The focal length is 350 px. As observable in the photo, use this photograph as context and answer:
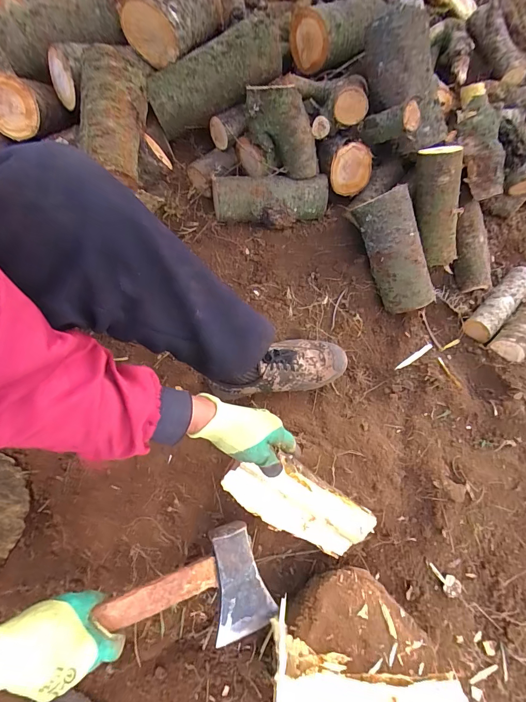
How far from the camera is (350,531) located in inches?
21.80

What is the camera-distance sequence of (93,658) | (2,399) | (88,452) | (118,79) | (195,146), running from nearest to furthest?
1. (2,399)
2. (88,452)
3. (93,658)
4. (118,79)
5. (195,146)

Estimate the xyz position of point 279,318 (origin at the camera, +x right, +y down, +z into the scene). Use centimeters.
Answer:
(3.7, -7.3, 78.1)

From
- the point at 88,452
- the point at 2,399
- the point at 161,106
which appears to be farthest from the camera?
the point at 161,106

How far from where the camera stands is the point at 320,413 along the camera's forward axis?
0.69 m

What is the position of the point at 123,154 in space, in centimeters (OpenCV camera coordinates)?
(-25.4, -35.7, 64.0)

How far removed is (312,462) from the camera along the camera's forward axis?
0.61 metres

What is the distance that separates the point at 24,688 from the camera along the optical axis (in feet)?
1.31

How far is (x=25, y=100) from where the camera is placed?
2.326ft

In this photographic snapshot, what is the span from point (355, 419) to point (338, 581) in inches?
10.48

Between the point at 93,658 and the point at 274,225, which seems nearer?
the point at 93,658

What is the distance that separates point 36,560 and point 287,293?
679 mm

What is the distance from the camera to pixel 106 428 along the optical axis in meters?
0.37

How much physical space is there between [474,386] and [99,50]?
97.6 centimetres

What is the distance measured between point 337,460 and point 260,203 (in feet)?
1.83

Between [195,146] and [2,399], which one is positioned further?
[195,146]

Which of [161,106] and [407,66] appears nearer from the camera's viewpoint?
[407,66]

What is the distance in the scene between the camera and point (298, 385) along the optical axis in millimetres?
689

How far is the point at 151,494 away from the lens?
24.38 inches

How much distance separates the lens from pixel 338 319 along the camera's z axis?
2.561 feet

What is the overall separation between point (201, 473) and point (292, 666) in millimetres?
302

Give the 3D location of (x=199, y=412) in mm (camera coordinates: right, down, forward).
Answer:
(-77, 74, 426)

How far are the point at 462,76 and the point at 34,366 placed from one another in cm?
130.8
